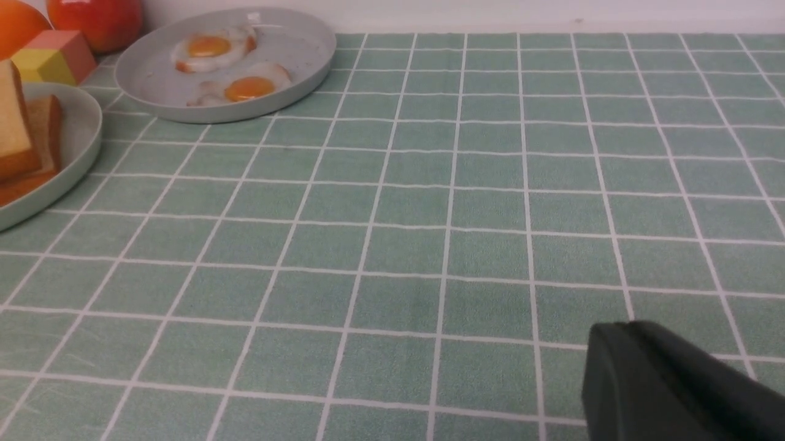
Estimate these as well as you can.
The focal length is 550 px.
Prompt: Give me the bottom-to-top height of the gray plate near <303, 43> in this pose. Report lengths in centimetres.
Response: approximately 2.4 cm

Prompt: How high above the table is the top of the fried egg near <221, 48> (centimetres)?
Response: approximately 2.1 cm

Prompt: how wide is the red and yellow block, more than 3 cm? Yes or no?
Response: yes

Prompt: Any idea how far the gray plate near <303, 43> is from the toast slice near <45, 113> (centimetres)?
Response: approximately 22.0 cm

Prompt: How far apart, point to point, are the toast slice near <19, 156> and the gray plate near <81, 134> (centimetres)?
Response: approximately 8.9 cm

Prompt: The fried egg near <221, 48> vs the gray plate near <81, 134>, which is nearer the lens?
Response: the gray plate

